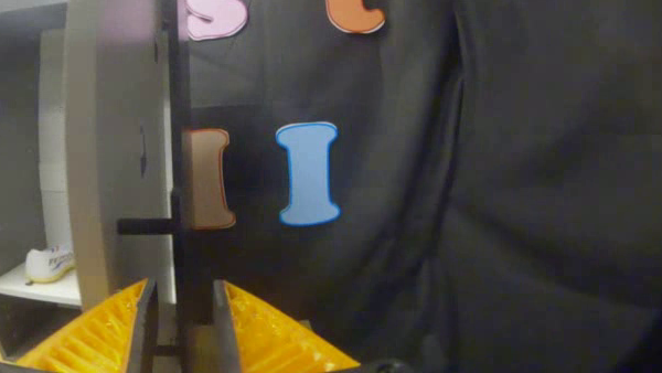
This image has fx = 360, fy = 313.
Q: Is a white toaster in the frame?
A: No.
